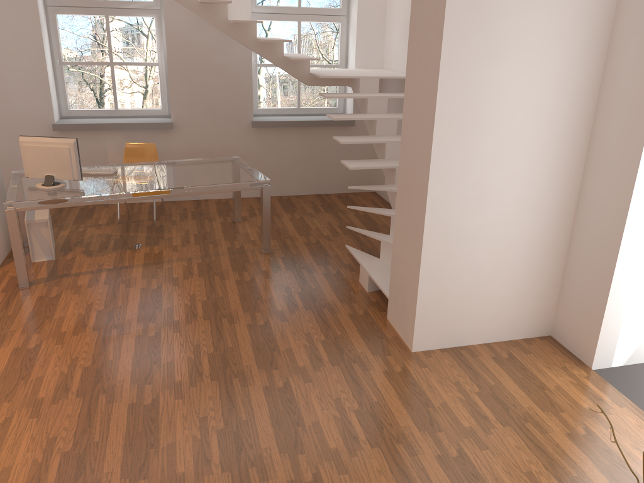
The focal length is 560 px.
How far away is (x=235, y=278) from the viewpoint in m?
4.97

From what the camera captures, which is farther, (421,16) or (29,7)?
(29,7)

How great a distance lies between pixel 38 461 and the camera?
286 centimetres

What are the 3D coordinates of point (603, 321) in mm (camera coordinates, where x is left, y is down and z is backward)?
(-1843, 521, -3653)

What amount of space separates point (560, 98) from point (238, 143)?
4.38m

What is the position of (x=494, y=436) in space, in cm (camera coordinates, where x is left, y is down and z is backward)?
(-97, 109, -313)

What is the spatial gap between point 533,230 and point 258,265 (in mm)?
2529

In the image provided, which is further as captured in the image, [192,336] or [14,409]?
[192,336]

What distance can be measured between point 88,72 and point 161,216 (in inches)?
125

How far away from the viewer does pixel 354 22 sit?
274 inches

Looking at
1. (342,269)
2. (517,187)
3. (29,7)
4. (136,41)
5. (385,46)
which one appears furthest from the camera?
(136,41)

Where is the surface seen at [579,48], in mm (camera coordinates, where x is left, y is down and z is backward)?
(-1575, -1179, -3411)

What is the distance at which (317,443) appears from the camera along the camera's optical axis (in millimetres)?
3041

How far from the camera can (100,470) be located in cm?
282

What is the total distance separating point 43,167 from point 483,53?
377 centimetres

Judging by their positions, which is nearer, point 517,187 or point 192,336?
point 517,187

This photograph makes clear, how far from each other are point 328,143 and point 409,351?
4.03 meters

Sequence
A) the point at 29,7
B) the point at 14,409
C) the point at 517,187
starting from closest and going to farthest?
1. the point at 14,409
2. the point at 517,187
3. the point at 29,7

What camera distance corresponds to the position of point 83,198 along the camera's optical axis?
467cm

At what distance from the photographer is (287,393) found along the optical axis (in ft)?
11.3

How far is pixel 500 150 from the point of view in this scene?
11.6ft

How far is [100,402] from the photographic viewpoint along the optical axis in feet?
10.9

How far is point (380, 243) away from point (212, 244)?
1752 mm
